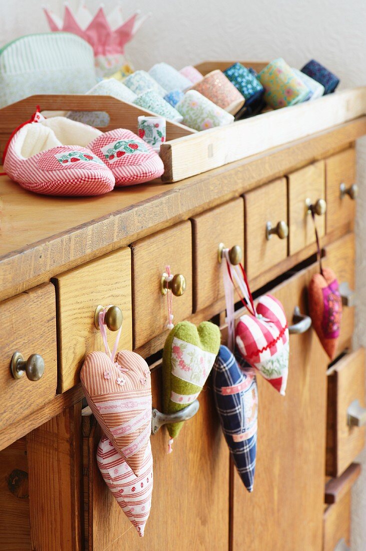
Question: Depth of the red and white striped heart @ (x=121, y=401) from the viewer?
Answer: Roughly 1162 millimeters.

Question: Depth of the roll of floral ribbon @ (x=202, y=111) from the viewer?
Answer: Roughly 1479 millimeters.

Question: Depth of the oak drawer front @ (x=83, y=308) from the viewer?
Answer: Roughly 1169 millimeters.

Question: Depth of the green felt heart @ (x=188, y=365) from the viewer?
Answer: Roughly 1283 millimeters.

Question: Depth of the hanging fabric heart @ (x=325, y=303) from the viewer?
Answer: Roughly 1655 millimeters.

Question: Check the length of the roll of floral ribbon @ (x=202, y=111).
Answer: Looks like 77 millimeters.

